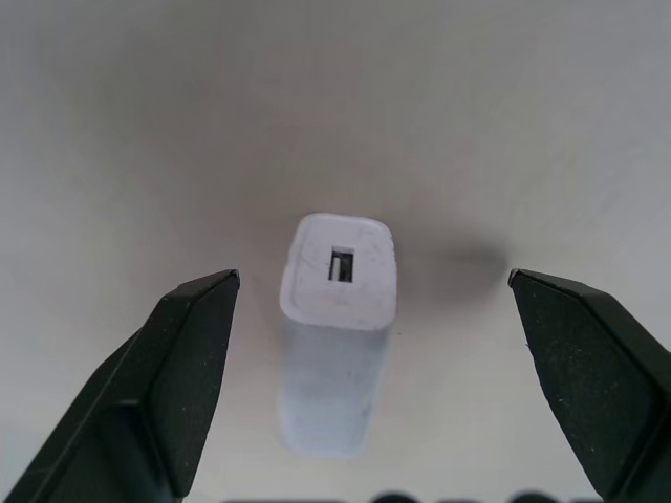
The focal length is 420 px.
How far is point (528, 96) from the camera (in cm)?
8.2
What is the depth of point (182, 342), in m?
0.069
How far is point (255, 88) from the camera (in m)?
0.083
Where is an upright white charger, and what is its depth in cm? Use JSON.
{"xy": [339, 314], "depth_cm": 8.4}
